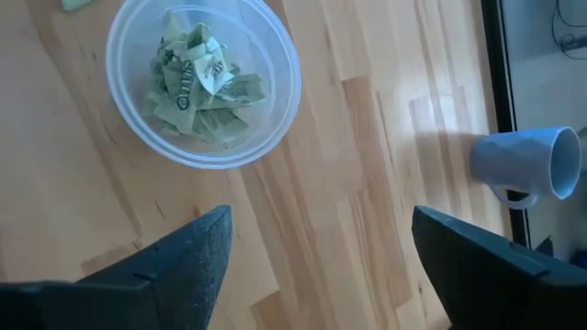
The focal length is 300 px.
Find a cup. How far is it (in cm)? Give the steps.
Position in the image: (525, 160)
Endpoints: (522, 131), (531, 205)
Apparent size = √((531 - 522)² + (205 - 131)²) = 75 px
Actual size ≈ 9.2 cm
Distance from the camera = focal length · actual size / apparent size = 300 · 9.2 / 75 = 36.8 cm
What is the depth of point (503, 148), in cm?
38.3
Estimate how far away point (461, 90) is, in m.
0.412
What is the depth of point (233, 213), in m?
0.263
